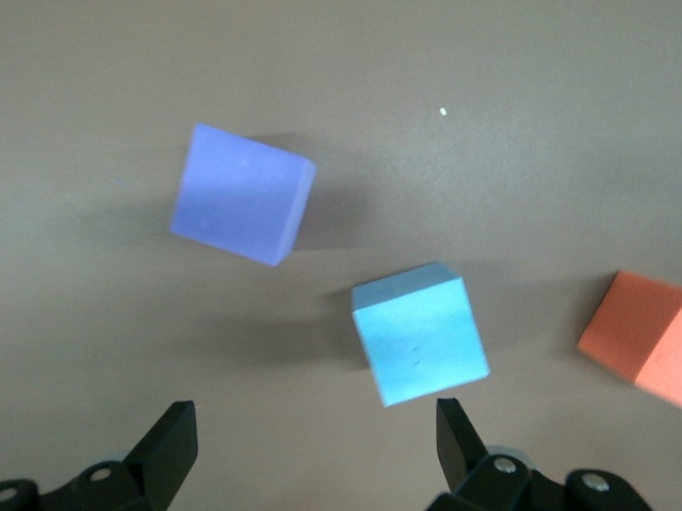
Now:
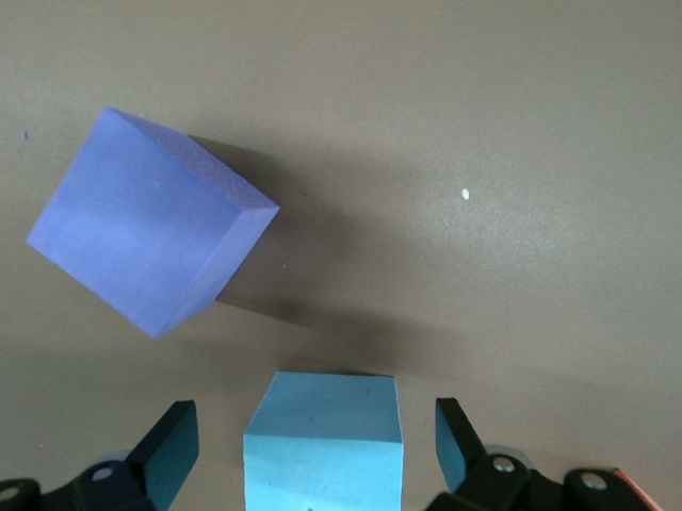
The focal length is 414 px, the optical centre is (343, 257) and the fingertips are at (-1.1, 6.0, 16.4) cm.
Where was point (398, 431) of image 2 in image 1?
[454, 276]
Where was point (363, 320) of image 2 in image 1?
[402, 228]
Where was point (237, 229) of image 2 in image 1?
[304, 177]
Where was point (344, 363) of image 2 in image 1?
[398, 265]
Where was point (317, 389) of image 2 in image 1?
[387, 283]
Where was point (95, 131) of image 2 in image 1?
[195, 142]
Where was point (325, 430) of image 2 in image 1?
[406, 293]
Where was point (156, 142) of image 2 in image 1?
[236, 135]
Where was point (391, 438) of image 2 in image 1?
[452, 277]
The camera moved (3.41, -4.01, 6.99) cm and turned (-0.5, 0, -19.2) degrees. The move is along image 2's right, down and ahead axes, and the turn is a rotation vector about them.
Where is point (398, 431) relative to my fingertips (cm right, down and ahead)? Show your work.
Match in image 1: (454, 276)
Lens distortion: small
With the camera's turn undone = (454, 276) rotated by (0.5, 0, 19.2) degrees = (442, 308)
Disparity in y = 308 − 431 = -123 px
Pixels from centre = 308 − 257 = 51 px
Depth = (focal length × move down − pixels from centre × move ahead) / disparity = (414 × (-4.01) − 51 × 6.99) / (-123) = (-1660.14 − 356.49) / (-123) = -2016.63 / (-123) = 16.4 cm
Right of the camera = (x − centre x) × depth / focal length = (398 − 343) × 16.4 / 414 = 2.2 cm
Down from the camera = (y − centre y) × depth / focal length = (431 − 257) × 16.4 / 414 = 6.9 cm
Offset = (right, down, depth) − fingertips = (2.2, 6.9, 16.4) − (-1.1, 6.0, 16.4) = (3.3, 0.9, 0.0) cm
Between the fingers? maybe
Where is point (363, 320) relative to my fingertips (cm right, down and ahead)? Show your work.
Match in image 1: (402, 228)
Lens distortion: small
With the camera's turn undone = (402, 228) rotated by (0.5, 0, 19.2) degrees = (409, 245)
Disparity in y = 245 − 320 = -75 px
Pixels from centre = 245 − 257 = -12 px
Depth = (focal length × move down − pixels from centre × move ahead) / disparity = (414 × (-4.01) − (-12) × 6.99) / (-75) = (-1660.14 − (-83.88)) / (-75) = -1576.26 / (-75) = 21.0 cm
Right of the camera = (x − centre x) × depth / focal length = (363 − 343) × 21.0 / 414 = 1.0 cm
Down from the camera = (y − centre y) × depth / focal length = (320 − 257) × 21.0 / 414 = 3.2 cm
Offset = (right, down, depth) − fingertips = (1.0, 3.2, 21.0) − (-1.1, 6.0, 16.4) = (2.1, -2.8, 4.6) cm
Between the fingers? no
